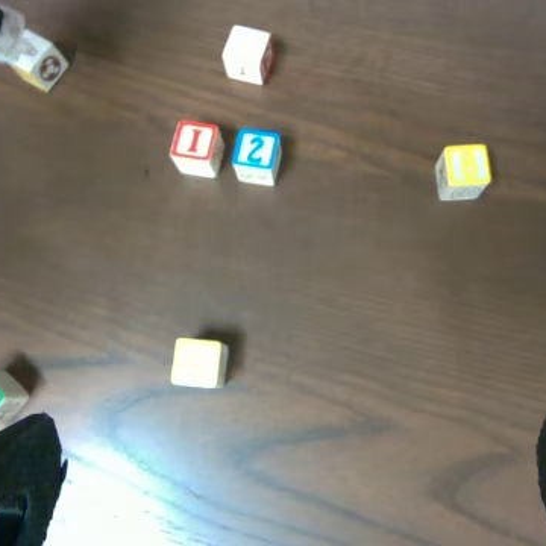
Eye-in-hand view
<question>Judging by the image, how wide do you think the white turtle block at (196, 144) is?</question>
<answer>Roughly 37 millimetres.</answer>
